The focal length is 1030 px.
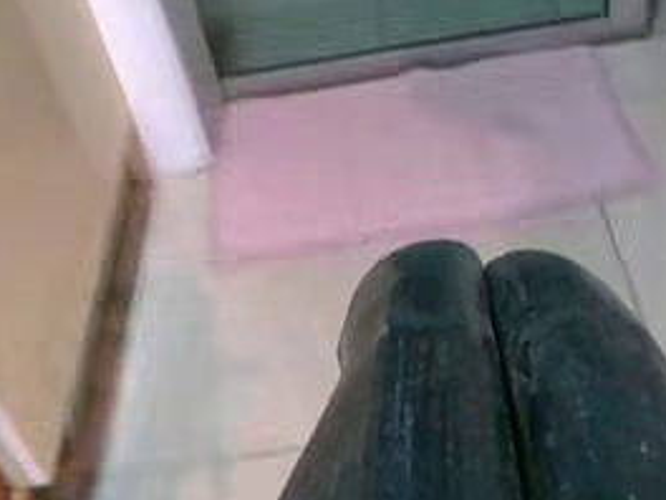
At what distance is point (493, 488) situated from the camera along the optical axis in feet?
0.20

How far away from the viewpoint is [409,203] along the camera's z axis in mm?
1160

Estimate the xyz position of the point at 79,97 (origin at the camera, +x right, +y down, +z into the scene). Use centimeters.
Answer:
(-26.6, -16.1, 107.1)

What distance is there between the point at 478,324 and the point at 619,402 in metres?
0.01

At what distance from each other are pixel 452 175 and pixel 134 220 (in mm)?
381

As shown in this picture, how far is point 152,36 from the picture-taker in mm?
1164

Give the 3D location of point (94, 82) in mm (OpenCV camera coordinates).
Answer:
(-260, -184, 1114)

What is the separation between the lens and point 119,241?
3.764ft

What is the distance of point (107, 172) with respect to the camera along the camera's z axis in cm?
112.4

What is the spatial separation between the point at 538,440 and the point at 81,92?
1068mm

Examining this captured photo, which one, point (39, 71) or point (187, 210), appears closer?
point (39, 71)

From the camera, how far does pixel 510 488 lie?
6.3 cm

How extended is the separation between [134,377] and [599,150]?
58.0cm

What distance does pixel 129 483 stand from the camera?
97.4 cm

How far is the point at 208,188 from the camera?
4.127ft

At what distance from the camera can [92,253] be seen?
3.477 ft

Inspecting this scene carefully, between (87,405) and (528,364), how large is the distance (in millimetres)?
1010

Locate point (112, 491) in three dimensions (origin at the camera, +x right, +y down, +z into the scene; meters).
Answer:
(-0.207, 0.227, 0.972)

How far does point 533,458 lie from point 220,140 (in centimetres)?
127.8
